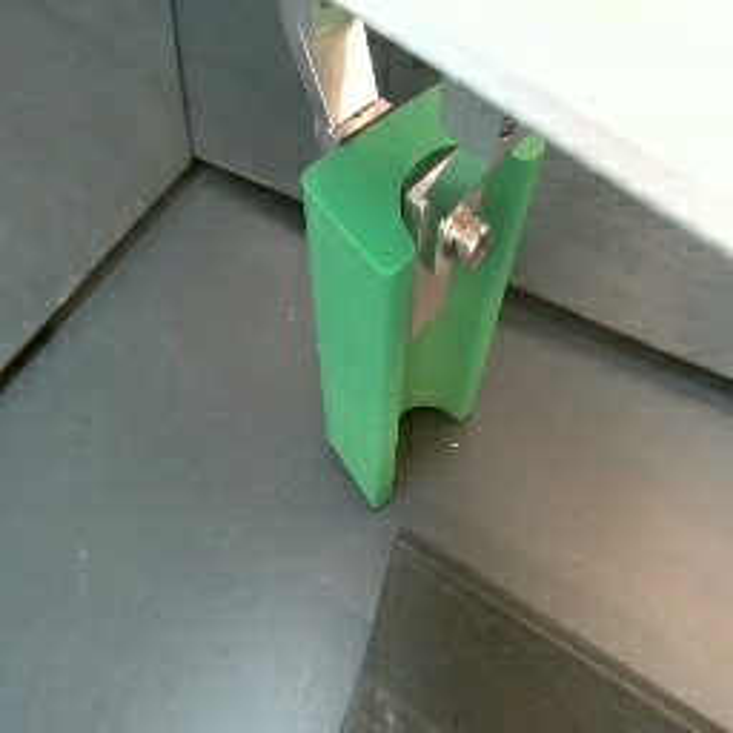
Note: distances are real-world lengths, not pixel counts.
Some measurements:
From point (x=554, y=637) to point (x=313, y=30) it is 142 mm.
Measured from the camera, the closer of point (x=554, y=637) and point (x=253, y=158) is point (x=554, y=637).
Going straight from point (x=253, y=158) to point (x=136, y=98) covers 74 mm.
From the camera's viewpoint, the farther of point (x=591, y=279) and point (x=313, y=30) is point (x=591, y=279).
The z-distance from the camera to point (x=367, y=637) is 161 mm.
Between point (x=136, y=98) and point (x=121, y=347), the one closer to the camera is point (x=121, y=347).
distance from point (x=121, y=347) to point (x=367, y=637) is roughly 165 mm
